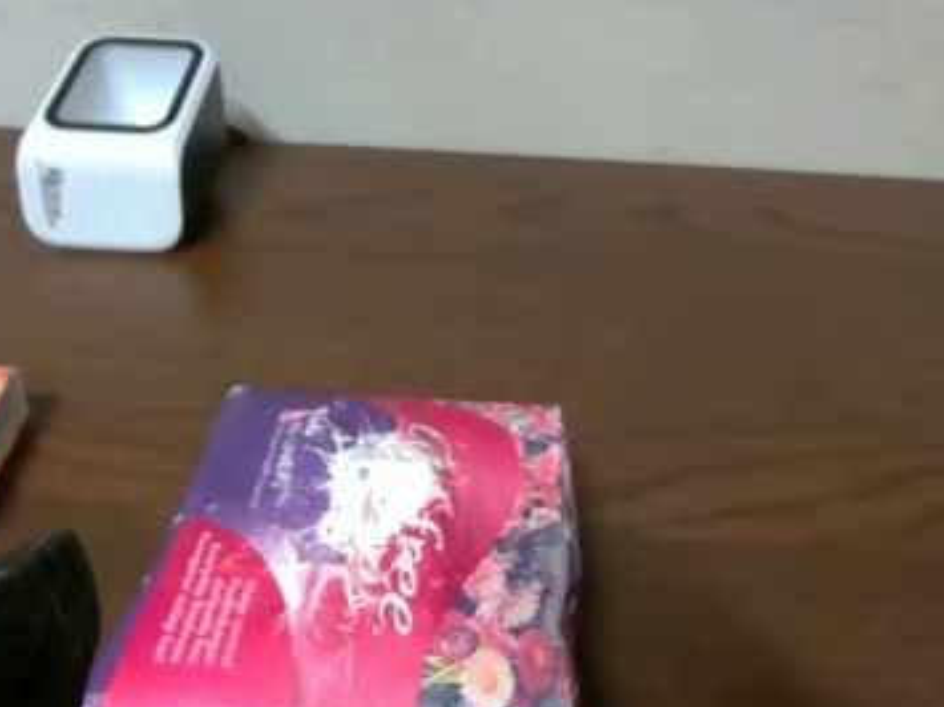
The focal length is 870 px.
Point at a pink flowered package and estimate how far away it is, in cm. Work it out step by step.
Location: (357, 578)
Opposite edges: (147, 575), (578, 575)
Apparent span = 578 - 147 = 431 px
True span ~ 11.5 cm
Distance = focal length * true span / apparent span = 870 * 11.5 / 431 = 23.2 cm
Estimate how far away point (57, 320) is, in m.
0.41
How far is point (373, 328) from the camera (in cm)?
42.2
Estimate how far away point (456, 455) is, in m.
0.27
